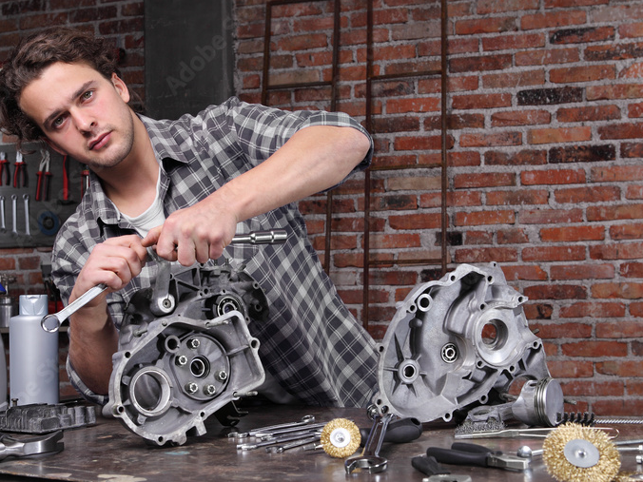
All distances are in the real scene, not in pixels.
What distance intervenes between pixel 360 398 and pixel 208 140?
85cm

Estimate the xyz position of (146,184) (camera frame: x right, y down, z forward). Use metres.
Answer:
(-0.48, -0.15, 2.01)

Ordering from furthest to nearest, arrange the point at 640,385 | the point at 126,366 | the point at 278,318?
1. the point at 640,385
2. the point at 278,318
3. the point at 126,366

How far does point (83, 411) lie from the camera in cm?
167

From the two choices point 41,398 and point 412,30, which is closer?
point 41,398

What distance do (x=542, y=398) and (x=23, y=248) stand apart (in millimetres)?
3620

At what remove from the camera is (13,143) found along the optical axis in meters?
4.28

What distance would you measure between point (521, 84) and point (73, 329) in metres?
2.75

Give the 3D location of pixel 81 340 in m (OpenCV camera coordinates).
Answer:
(-0.58, 0.24, 1.77)

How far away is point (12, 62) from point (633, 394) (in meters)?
3.13

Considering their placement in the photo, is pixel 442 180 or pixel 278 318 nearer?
pixel 278 318

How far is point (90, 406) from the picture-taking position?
1740 mm

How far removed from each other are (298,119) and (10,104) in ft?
2.70

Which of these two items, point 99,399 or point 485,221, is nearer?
point 99,399

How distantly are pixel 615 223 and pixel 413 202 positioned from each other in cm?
96

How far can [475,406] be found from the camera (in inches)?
59.0

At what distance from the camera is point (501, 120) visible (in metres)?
3.78

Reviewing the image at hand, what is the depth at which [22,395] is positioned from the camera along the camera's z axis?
1916mm

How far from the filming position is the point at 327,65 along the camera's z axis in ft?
13.0

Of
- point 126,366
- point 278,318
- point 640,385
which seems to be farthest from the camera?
point 640,385

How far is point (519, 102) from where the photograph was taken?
3.77 metres

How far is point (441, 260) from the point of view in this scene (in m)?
3.76

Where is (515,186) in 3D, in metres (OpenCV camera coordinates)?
(0.95, -0.27, 3.76)
